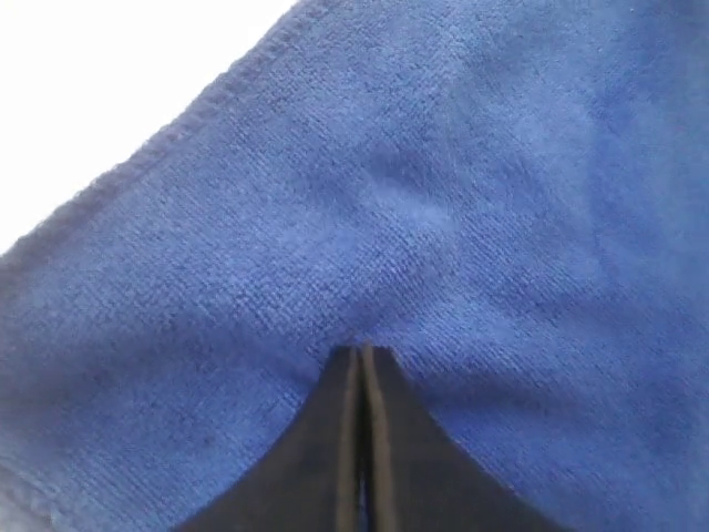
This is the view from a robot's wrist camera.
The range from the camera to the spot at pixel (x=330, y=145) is 13 cm.
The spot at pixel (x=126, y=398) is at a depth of 11 cm.
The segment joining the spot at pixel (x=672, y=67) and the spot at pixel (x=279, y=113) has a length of 11 cm.
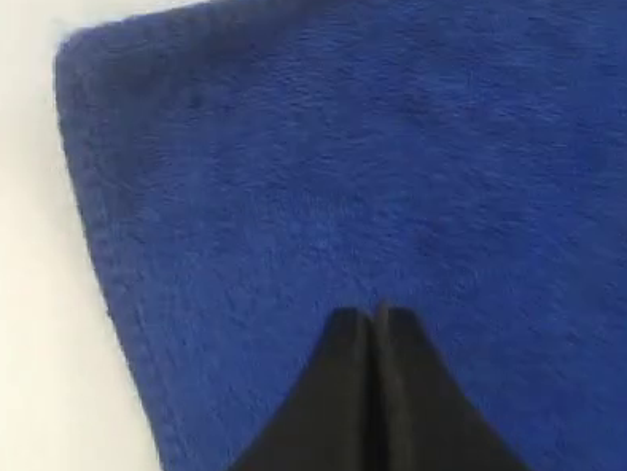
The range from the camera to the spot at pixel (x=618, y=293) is 20 cm.
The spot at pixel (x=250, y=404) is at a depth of 18 cm.
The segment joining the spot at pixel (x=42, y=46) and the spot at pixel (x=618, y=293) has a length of 15 cm.
